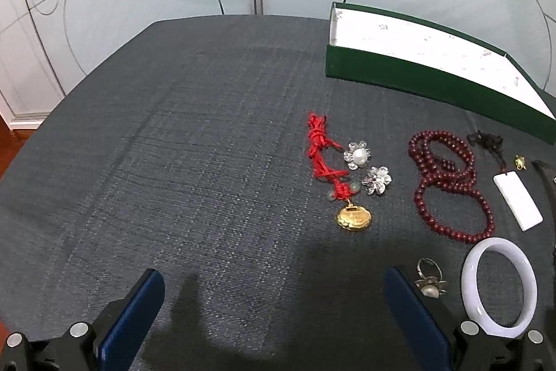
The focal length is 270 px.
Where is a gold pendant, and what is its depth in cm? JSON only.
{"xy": [353, 217], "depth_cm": 15.5}
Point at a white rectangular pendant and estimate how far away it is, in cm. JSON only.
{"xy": [509, 183], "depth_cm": 16.9}
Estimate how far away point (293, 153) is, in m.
0.192
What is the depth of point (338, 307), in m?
0.129
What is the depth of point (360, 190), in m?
0.172
